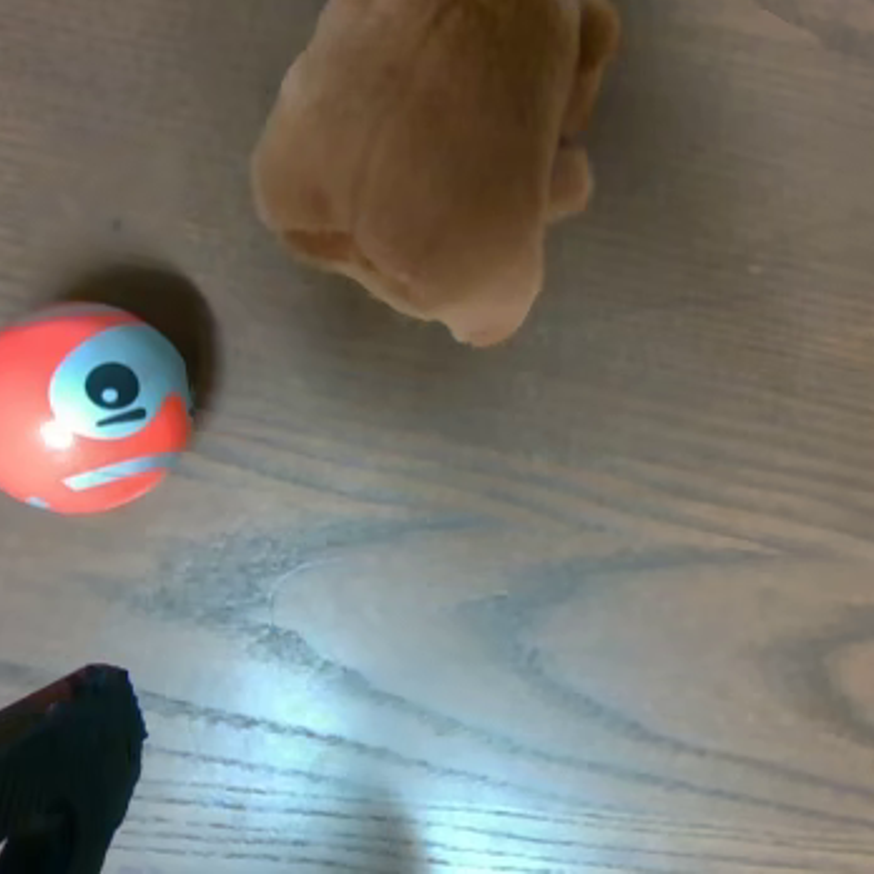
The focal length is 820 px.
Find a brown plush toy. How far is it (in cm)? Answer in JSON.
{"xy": [435, 146], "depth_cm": 20.0}
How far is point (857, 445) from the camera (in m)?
0.296
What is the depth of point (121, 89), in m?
0.259
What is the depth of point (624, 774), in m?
0.288
